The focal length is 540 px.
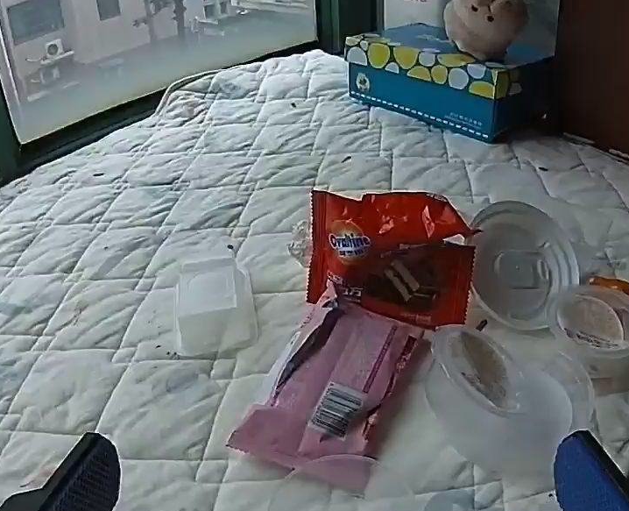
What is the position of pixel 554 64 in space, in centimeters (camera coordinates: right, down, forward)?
(28.3, -23.2, 57.2)

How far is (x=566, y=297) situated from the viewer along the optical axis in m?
0.329

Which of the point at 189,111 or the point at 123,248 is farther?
the point at 189,111

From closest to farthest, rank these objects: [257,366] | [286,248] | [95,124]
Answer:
[257,366], [286,248], [95,124]

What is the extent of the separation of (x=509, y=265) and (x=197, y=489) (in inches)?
10.09

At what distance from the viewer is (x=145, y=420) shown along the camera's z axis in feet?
1.037

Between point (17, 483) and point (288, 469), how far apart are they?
0.567 feet

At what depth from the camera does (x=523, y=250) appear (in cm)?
37.9

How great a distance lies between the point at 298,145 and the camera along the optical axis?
60.9 centimetres

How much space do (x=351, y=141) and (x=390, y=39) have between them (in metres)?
0.160

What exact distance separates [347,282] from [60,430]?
21.9 centimetres

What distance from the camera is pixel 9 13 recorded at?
58.1cm

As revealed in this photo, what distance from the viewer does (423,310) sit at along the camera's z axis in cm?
35.5

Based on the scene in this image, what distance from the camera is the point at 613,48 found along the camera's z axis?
1.640 ft

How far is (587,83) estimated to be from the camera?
54.8 cm

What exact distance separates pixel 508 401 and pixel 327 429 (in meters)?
0.103

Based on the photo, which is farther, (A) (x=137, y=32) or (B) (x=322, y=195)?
(A) (x=137, y=32)

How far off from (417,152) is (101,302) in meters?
0.358

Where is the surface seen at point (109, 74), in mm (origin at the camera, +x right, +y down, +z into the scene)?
(-301, -269, 724)

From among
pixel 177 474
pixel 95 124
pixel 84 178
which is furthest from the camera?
pixel 95 124

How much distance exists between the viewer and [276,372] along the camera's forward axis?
31.8 cm

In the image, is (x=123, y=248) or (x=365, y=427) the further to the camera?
(x=123, y=248)

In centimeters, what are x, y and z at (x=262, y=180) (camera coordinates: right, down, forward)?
(-5.4, -7.8, 55.3)
